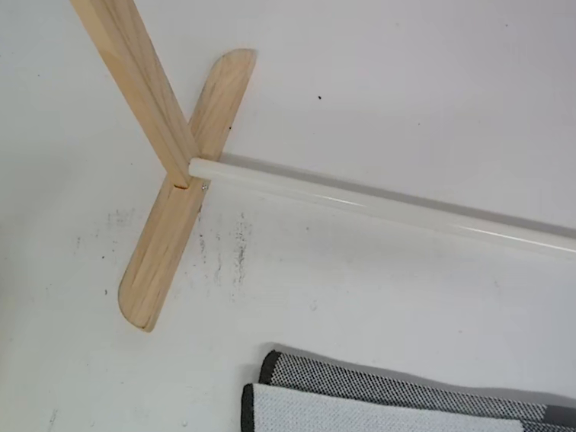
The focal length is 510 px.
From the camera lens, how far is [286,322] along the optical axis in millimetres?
344

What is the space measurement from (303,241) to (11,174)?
24.5 centimetres

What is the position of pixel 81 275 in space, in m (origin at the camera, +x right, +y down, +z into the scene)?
(-0.151, 0.041, 0.376)

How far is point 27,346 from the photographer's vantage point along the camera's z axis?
0.359m

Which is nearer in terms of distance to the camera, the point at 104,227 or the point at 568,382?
the point at 568,382

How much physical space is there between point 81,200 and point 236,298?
14.9 centimetres

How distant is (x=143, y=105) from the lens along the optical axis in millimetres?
300

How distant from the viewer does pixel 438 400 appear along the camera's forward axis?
0.307 metres

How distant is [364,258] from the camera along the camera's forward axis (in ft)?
1.168

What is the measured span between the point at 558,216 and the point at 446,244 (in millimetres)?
80

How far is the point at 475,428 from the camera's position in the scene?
0.967ft

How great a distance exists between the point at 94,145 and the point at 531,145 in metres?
0.342

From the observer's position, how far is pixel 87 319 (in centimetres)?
36.1

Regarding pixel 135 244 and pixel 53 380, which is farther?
pixel 135 244

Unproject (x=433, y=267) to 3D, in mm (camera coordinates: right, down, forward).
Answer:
(100, 34, 348)

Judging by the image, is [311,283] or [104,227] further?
[104,227]

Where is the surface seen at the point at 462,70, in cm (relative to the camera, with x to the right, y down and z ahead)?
(14.1, -10.9, 41.3)

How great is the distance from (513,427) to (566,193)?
0.161m

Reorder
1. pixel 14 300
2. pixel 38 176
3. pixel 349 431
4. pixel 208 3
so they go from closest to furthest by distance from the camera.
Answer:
pixel 349 431
pixel 14 300
pixel 38 176
pixel 208 3

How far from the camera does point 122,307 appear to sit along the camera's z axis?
350 millimetres

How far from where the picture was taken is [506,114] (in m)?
0.391

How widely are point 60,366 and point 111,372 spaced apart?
0.037m

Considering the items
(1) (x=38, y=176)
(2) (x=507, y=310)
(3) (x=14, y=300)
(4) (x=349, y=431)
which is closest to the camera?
(4) (x=349, y=431)
